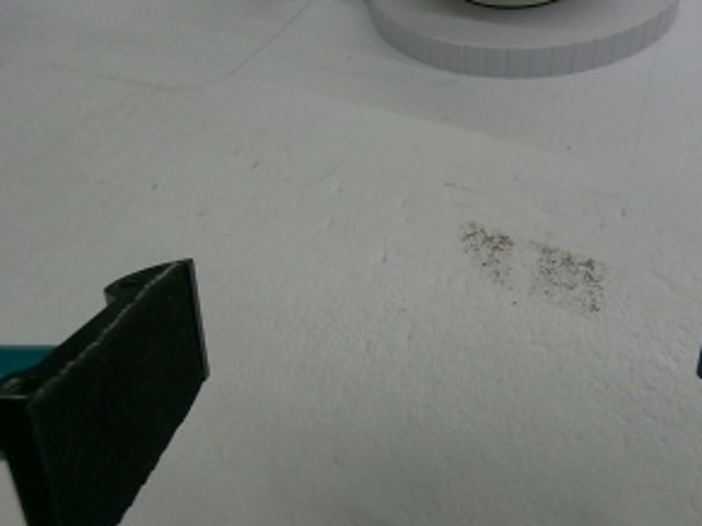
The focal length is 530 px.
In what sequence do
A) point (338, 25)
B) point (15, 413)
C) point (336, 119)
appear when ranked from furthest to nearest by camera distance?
1. point (338, 25)
2. point (336, 119)
3. point (15, 413)

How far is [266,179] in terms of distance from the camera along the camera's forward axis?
0.22m

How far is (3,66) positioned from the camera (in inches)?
12.99

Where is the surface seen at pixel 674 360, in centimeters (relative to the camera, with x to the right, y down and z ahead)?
(9.4, 2.8, 14.5)

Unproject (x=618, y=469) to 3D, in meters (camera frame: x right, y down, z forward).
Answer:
(0.069, 0.053, 0.130)

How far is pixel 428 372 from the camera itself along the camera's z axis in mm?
156

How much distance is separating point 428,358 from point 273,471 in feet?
0.18

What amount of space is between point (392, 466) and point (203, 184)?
144 millimetres

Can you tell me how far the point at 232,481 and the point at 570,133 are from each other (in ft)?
0.59

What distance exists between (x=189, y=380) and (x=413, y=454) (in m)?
0.07

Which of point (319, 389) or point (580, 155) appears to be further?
point (580, 155)

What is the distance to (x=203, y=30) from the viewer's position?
320mm

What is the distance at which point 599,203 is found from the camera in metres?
0.19

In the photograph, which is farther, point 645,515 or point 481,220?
point 481,220

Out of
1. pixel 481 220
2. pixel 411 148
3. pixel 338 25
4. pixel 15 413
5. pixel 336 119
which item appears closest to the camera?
pixel 15 413

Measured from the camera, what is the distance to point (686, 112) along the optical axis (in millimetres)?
208

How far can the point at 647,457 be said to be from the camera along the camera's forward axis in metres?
0.13

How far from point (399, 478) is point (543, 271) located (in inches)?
3.23

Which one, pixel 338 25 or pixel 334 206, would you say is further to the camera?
pixel 338 25

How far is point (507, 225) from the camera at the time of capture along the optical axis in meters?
0.19

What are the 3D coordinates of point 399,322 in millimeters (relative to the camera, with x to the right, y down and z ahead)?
(16, 19, 169)

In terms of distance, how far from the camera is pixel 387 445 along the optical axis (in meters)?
0.14

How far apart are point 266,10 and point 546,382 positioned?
0.918 ft
